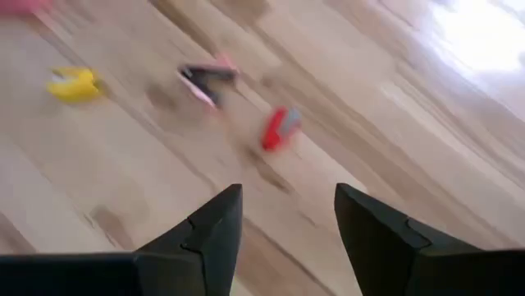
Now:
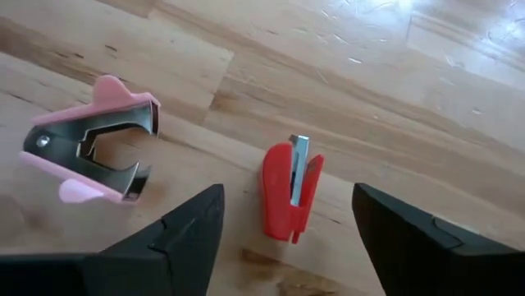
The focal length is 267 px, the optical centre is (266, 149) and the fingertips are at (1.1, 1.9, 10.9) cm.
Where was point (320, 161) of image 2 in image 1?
[300, 124]
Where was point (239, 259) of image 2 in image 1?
[245, 152]
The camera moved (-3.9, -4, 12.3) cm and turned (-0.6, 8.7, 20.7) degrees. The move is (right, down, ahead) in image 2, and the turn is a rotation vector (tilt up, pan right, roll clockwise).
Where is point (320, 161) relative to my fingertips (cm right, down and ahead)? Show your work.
In image 1: (300, 124)
Lens distortion: small
Corrected for the turn = (300, 124) rotated by (0.6, -8.7, -20.7) degrees = (249, 118)
Disparity in x = 249 - 320 = -71 px
Pixels from centre = 249 - 266 = -17 px
Depth = (focal length · move right - pixels from centre · move ahead) / disparity = (267 · (-3.9) - (-17) · 12.3) / (-71) = (-1041.3 - (-209.1)) / (-71) = -832.2 / (-71) = 11.7 cm
Right of the camera = (x - centre x) · depth / focal length = (320 - 266) · 11.7 / 267 = 2.4 cm
Down from the camera = (y - centre y) · depth / focal length = (161 - 149) · 11.7 / 267 = 0.5 cm
Offset = (right, down, depth) - fingertips = (2.4, 0.5, 11.7) - (1.1, 1.9, 10.9) = (1.3, -1.4, 0.8) cm
Between the fingers? maybe
